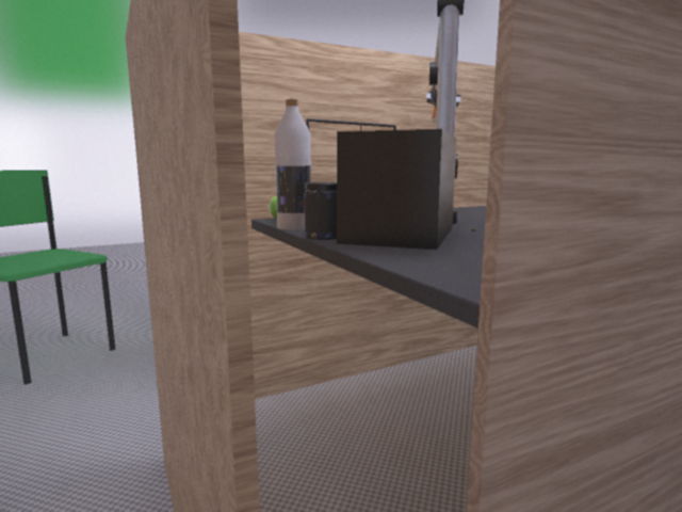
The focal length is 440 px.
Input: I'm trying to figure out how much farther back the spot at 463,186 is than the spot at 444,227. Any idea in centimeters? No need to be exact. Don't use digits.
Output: One hundred two centimetres
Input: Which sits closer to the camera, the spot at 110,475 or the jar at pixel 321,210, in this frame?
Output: The jar at pixel 321,210
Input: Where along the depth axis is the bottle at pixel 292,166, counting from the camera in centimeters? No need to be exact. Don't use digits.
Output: One hundred seven centimetres
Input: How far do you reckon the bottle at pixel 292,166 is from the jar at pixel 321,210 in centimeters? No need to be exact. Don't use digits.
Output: Twenty centimetres
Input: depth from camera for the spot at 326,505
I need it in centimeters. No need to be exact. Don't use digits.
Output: One hundred sixteen centimetres
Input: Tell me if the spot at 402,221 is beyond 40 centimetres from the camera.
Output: Yes
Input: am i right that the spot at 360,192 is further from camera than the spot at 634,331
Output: Yes
